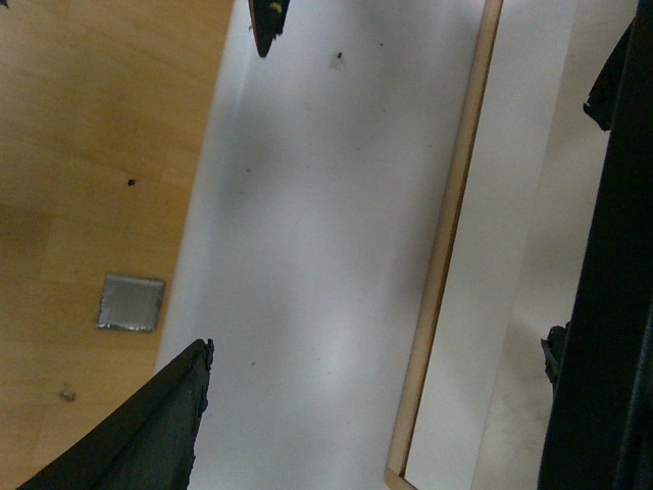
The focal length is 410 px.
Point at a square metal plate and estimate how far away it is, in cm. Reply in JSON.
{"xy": [131, 302], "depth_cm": 85.1}
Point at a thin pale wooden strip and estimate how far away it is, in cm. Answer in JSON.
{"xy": [444, 256], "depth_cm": 27.2}
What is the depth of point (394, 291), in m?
0.266
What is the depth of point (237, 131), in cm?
20.3
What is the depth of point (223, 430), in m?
0.211
